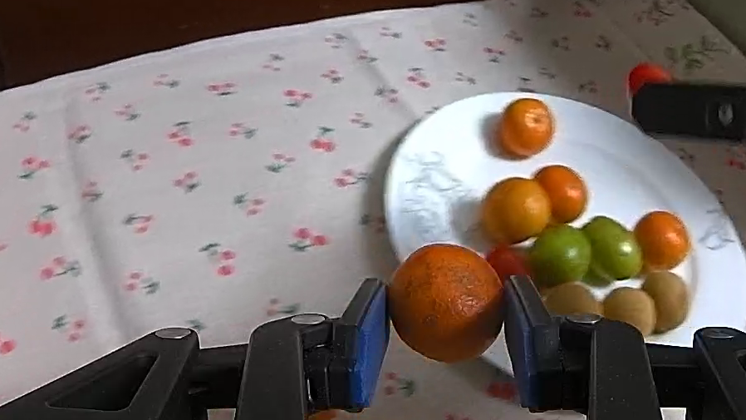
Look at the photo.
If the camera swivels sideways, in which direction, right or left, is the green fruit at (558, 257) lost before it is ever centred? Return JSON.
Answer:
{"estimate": "left"}
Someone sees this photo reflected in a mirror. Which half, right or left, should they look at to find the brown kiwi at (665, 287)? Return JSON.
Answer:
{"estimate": "left"}
